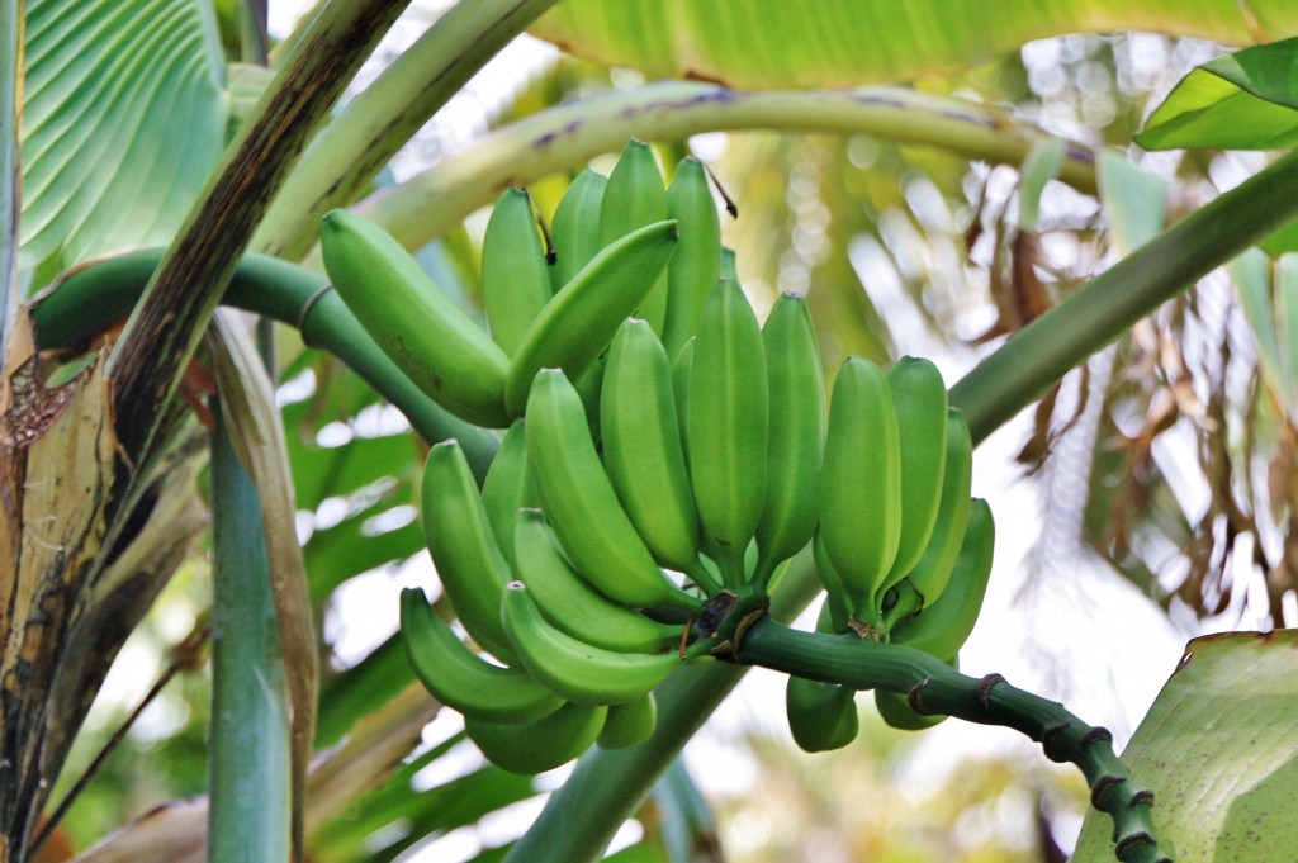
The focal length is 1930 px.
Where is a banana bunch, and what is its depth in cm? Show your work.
Position in the image: (654, 469)
Edge pixels: (327, 266), (956, 650)
Apparent span = sqrt((956 - 327)^2 + (650 - 266)^2) = 737 px
Actual span: about 34.9 cm
Depth = focal length * actual span / apparent span = 1930 * 34.9 / 737 = 91.4 cm
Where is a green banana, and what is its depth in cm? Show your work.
Position in the image: (726, 427)
Edge pixels: (726, 279), (733, 588)
Apparent span = sqrt((733 - 726)^2 + (588 - 279)^2) = 309 px
Actual span: about 14.3 cm
Depth = focal length * actual span / apparent span = 1930 * 14.3 / 309 = 89.3 cm
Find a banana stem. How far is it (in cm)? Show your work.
Position in the image: (269, 300)
Edge pixels: (66, 276), (494, 436)
Apparent span = sqrt((494 - 66)^2 + (436 - 276)^2) = 457 px
Actual span: about 24.4 cm
Depth = focal length * actual span / apparent span = 1930 * 24.4 / 457 = 103.0 cm
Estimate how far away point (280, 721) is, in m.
1.046
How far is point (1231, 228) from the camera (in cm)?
104.6
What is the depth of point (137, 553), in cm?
116.7
